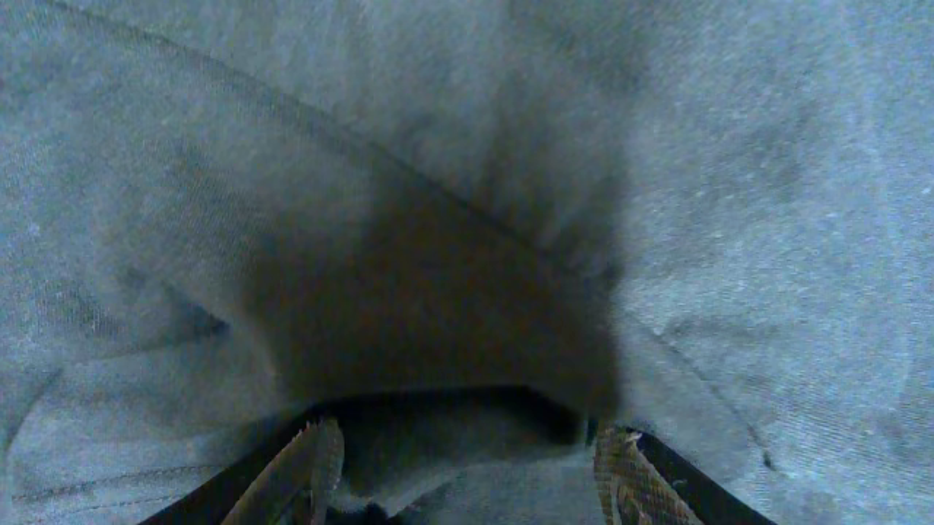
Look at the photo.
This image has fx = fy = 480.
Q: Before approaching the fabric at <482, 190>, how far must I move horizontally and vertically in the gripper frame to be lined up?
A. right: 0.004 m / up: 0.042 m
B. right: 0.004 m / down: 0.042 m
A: A
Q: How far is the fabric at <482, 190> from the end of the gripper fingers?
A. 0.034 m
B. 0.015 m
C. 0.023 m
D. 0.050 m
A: D
